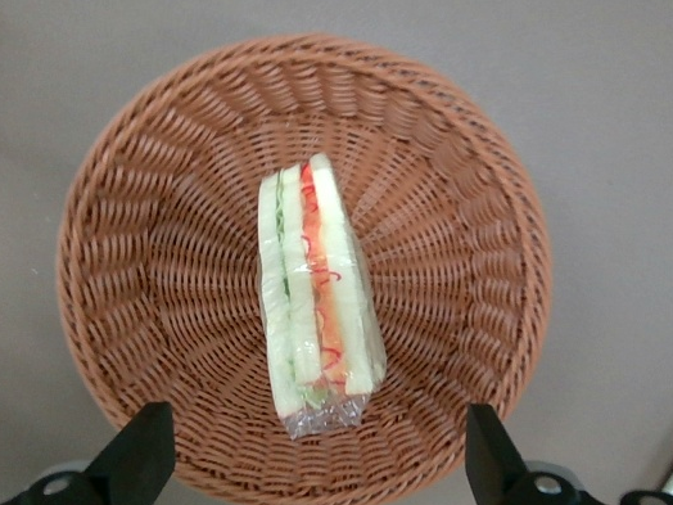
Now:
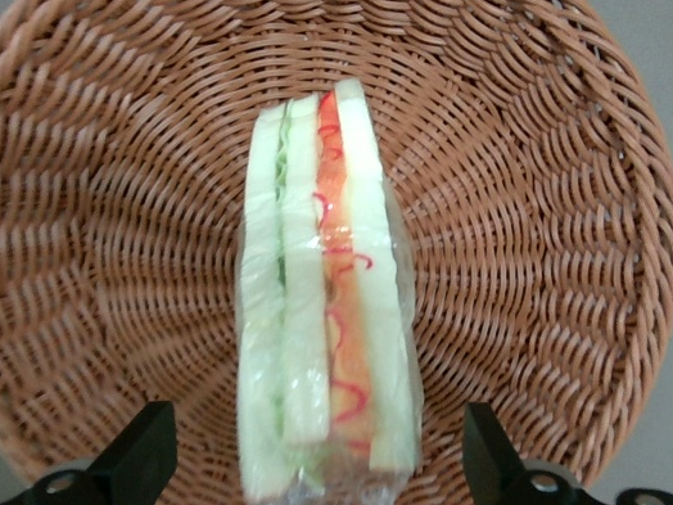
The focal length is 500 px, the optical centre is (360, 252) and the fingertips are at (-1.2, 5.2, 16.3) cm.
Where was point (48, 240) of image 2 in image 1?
[126, 280]
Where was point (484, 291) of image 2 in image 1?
[430, 284]
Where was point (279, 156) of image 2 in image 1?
[277, 211]
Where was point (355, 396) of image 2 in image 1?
[334, 354]
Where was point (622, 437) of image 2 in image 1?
[527, 375]
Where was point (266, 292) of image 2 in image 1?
[278, 300]
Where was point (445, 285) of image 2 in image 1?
[401, 284]
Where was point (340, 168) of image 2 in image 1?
[317, 218]
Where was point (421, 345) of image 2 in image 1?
[390, 326]
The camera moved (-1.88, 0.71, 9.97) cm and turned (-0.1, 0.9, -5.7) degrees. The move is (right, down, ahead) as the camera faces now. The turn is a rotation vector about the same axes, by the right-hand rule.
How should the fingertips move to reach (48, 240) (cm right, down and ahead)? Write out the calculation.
Match in image 1: (126, 280)
Lens distortion: small
Corrected for the turn = (126, 280) rotated by (0.1, -0.9, 5.7) degrees = (115, 255)
Disparity in x = 115 − 48 = 67 px
Pixels from centre = 115 − 360 = -245 px
Depth = (focal length × move right − pixels from centre × move ahead) / disparity = (500 × (-1.88) − (-245) × 9.97) / 67 = (-940 − (-2442.65)) / 67 = 1502.65 / 67 = 22.4 cm
Right of the camera = (x − centre x) × depth / focal length = (48 − 360) × 22.4 / 500 = -14.0 cm
Down from the camera = (y − centre y) × depth / focal length = (240 − 252) × 22.4 / 500 = -0.5 cm
From the fingertips = (right, down, depth) − fingertips = (-14.0, -0.5, 22.4) − (-1.2, 5.2, 16.3) = (-12.8, -5.7, 6.1) cm
Between the fingers? no
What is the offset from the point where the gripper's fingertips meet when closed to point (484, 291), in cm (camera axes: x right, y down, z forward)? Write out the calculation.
Match in image 1: (430, 284)
Lens distortion: small
Corrected for the turn = (430, 284) rotated by (0.1, -0.9, 5.7) degrees = (419, 289)
Disparity in x = 419 − 484 = -65 px
Pixels from centre = 419 − 360 = 59 px
Depth = (focal length × move right − pixels from centre × move ahead) / disparity = (500 × (-1.88) − 59 × 9.97) / (-65) = (-940 − 588.23) / (-65) = -1528.23 / (-65) = 23.5 cm
Right of the camera = (x − centre x) × depth / focal length = (484 − 360) × 23.5 / 500 = 5.8 cm
Down from the camera = (y − centre y) × depth / focal length = (291 − 252) × 23.5 / 500 = 1.8 cm
From the fingertips = (right, down, depth) − fingertips = (5.8, 1.8, 23.5) − (-1.2, 5.2, 16.3) = (7.0, -3.4, 7.2) cm
Between the fingers? no
